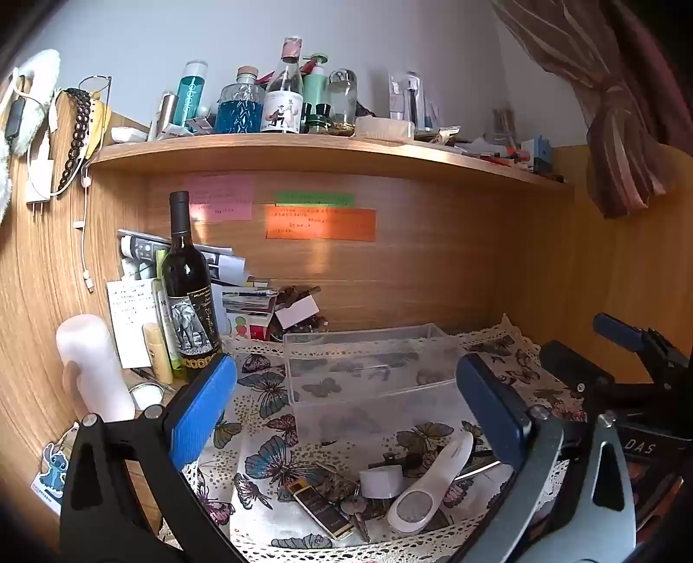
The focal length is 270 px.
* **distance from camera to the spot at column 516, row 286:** 20 inches.
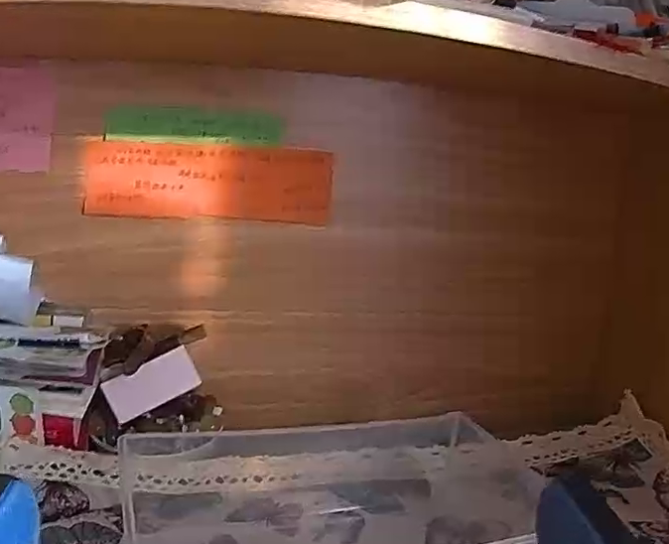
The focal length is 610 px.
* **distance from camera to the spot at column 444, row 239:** 22 inches.
